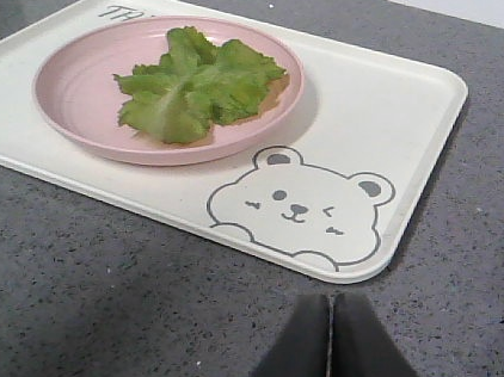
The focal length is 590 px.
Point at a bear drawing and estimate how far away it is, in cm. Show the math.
Position in the image: (313, 214)
Endpoints: (230, 183), (375, 228)
Span in pixels = √((375 - 230)² + (228 - 183)²) = 152 px
Real span ≈ 10.3 cm
Distance = focal length × real span / span in pixels = 590 × 10.3 / 152 = 40.0 cm
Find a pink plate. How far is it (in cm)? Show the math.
Position in the image: (79, 96)
Endpoints: (35, 91), (301, 91)
Span in pixels = 301 - 35 = 266 px
Real span ≈ 19.2 cm
Distance = focal length × real span / span in pixels = 590 × 19.2 / 266 = 42.6 cm
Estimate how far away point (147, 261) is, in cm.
34.4
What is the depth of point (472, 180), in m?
0.431
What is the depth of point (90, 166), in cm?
40.2
